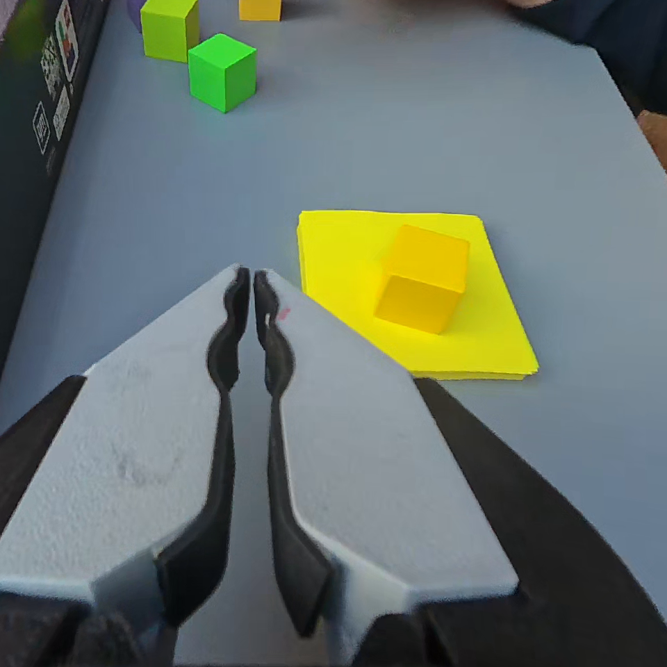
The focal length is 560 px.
**What is the depth value of pixel (226,141), in cm? Number only.**
27.3

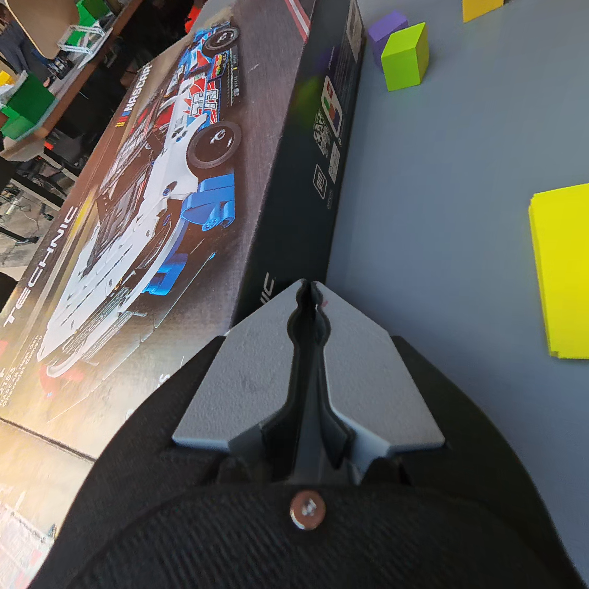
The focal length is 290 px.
**What is the depth value of pixel (143,139), in cm? Number only.**
26.8

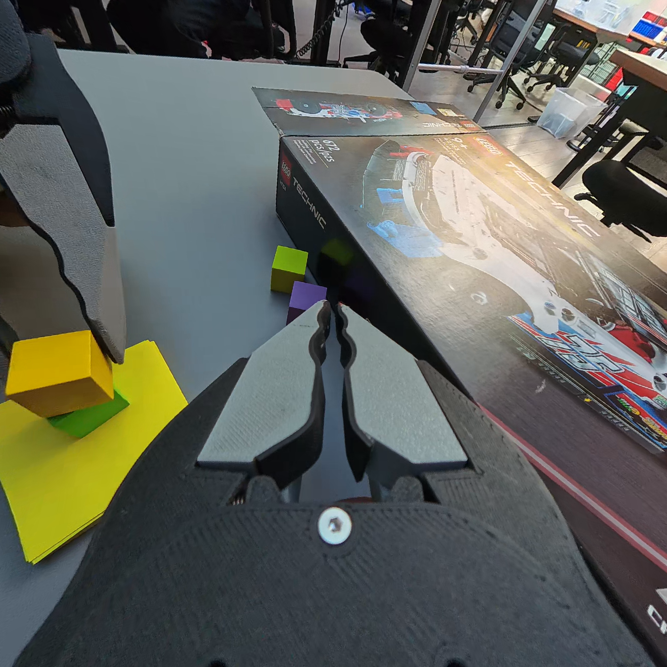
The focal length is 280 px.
**What is the depth value of pixel (257,241), in cm? Number only.**
25.7

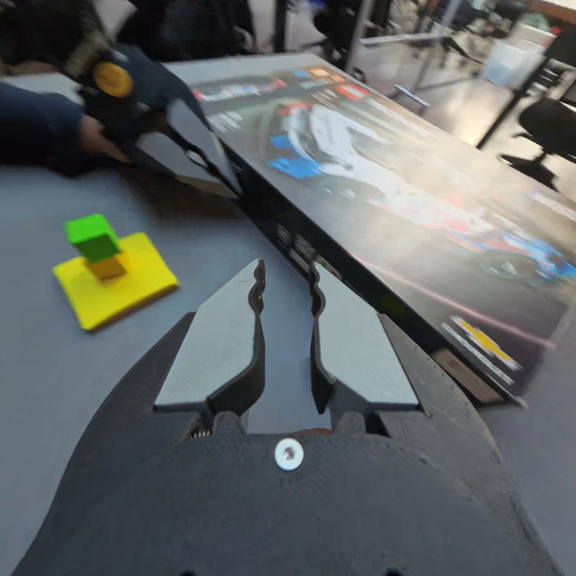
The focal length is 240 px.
**What is the depth value of pixel (410,79), in cm? Number only.**
272.4

